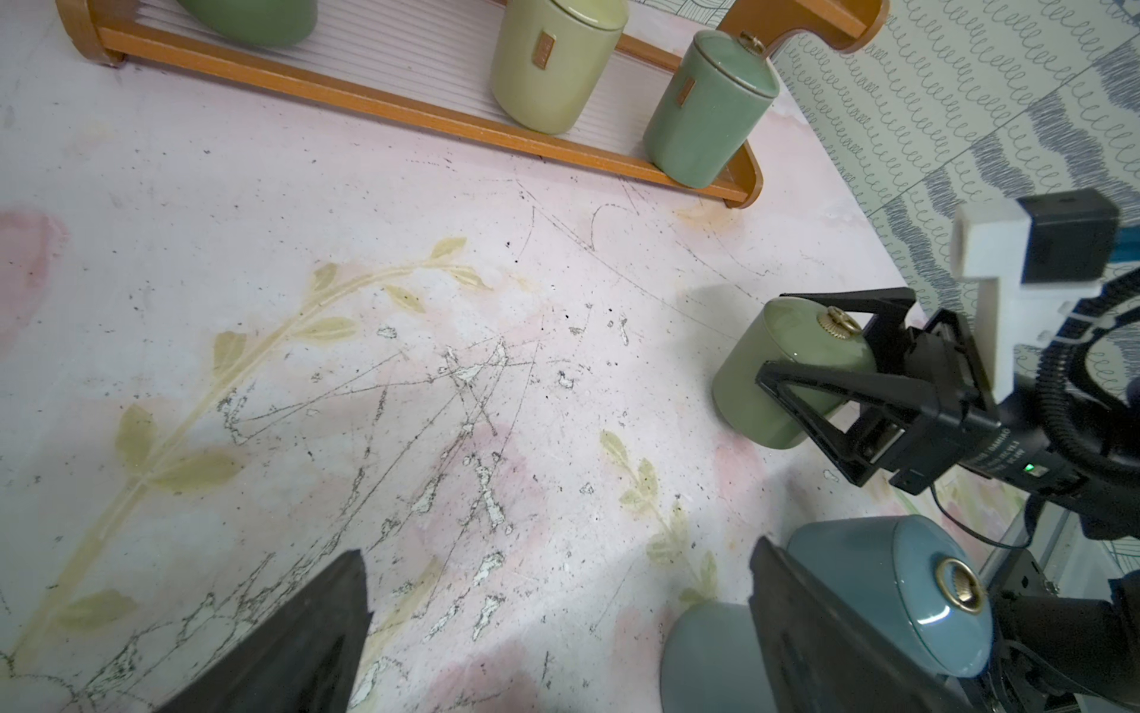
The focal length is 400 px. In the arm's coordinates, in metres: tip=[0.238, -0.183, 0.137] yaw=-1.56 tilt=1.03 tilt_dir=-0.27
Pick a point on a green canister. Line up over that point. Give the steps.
Green canister: pixel (722, 90)
Going straight down, the gripper lands at: (457, 577)
Error right in the picture: about 0.138 m
Error up in the picture: about 0.299 m
Picture right, in the arm's axes = (cos(yaw), sin(yaw)) = (cos(-1.56), sin(-1.56)) = (0.011, -1.000)
Picture up, in the arm's axes = (-sin(yaw), cos(yaw)) = (1.000, 0.011)
Move = error right * picture right + error up * picture up = 0.138 * (0.011, -1.000) + 0.299 * (1.000, 0.011) = (0.301, -0.135) m
Target = tip + move = (0.238, -0.183) + (0.301, -0.135) = (0.539, -0.318) m
Distance to move = sqrt(0.301^2 + (-0.135)^2) = 0.330 m
Lined up to begin with (within 0.02 m)? 0.330 >= 0.02, so no
